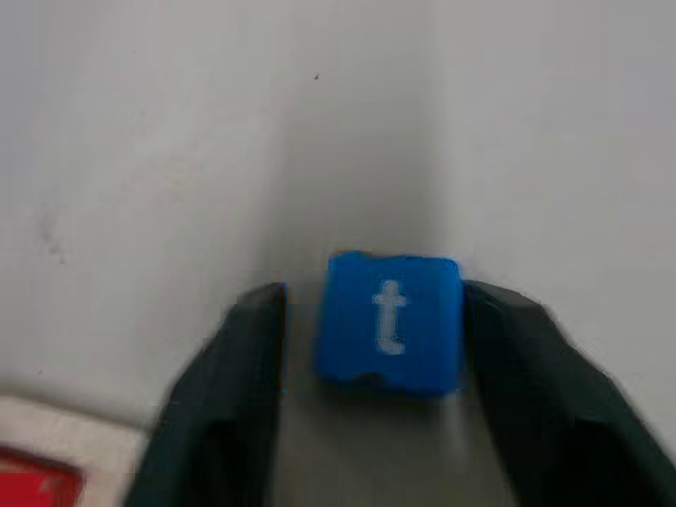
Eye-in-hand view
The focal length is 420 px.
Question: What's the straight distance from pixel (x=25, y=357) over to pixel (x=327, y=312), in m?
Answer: 0.076m

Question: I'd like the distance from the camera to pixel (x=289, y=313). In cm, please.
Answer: 10.3cm

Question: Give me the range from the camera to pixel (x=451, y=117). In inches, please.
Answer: 4.9in

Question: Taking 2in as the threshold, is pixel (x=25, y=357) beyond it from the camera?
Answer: Yes

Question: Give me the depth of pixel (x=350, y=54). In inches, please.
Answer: 5.4in

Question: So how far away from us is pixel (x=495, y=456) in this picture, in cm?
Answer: 8.5cm

